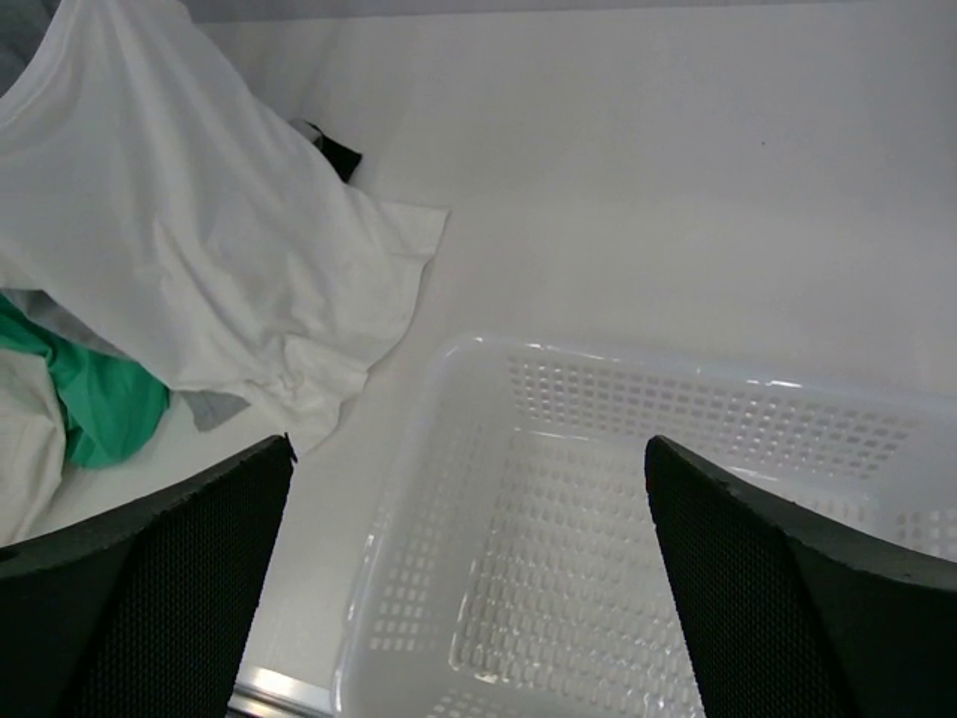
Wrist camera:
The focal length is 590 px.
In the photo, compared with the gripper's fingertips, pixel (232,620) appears lower.
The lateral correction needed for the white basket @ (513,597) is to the right.
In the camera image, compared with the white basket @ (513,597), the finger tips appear higher.
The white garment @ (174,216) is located 0.44 meters from the end effector's fingertips.
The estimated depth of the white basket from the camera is 0.43 meters.
